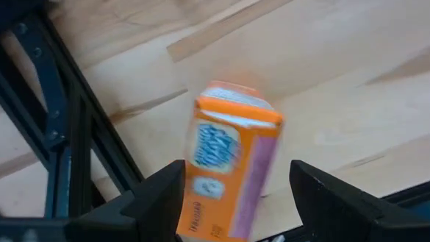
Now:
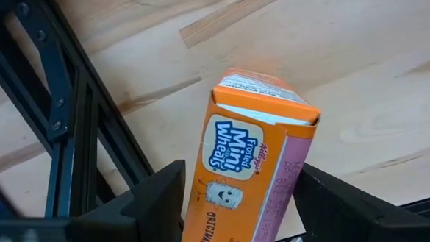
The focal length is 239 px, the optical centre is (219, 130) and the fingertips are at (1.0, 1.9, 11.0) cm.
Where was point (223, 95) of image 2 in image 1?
[205, 103]
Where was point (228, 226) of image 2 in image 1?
[211, 214]
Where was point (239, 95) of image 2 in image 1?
[219, 103]
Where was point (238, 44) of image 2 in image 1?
[219, 59]
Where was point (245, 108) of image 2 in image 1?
[224, 113]
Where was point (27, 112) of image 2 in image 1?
[21, 124]
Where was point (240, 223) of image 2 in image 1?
[221, 211]
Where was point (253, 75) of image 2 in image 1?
[232, 86]
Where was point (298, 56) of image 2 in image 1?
[271, 69]
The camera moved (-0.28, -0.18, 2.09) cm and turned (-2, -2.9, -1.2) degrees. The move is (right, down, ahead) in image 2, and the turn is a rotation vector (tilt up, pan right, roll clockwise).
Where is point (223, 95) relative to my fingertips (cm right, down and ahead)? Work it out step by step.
Same point in image 1: (205, 103)
Lens distortion: small
Corrected for the turn = (205, 103) rotated by (2, 2.9, 1.2) degrees = (218, 94)
Disparity in x = 218 − 223 = -5 px, too small to triangulate
Depth ≈ 9.3 cm
Right of the camera = (x − centre x) × depth / focal length = (223 − 219) × 9.3 / 239 = 0.2 cm
Down from the camera = (y − centre y) × depth / focal length = (95 − 130) × 9.3 / 239 = -1.4 cm
Offset = (right, down, depth) − fingertips = (0.2, -1.4, 9.3) − (1.0, 1.9, 11.0) = (-0.8, -3.3, -1.7) cm
Between the fingers? no
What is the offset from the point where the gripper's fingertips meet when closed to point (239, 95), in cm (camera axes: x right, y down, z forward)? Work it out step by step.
Same point in image 1: (219, 103)
Lens distortion: small
Corrected for the turn = (219, 103) rotated by (2, 2.9, 1.2) degrees = (232, 95)
Disparity in x = 232 − 239 = -7 px, too small to triangulate
Depth ≈ 9.3 cm
Right of the camera = (x − centre x) × depth / focal length = (239 − 219) × 9.3 / 239 = 0.8 cm
Down from the camera = (y − centre y) × depth / focal length = (95 − 130) × 9.3 / 239 = -1.4 cm
Offset = (right, down, depth) − fingertips = (0.8, -1.4, 9.3) − (1.0, 1.9, 11.0) = (-0.2, -3.3, -1.7) cm
Between the fingers? no
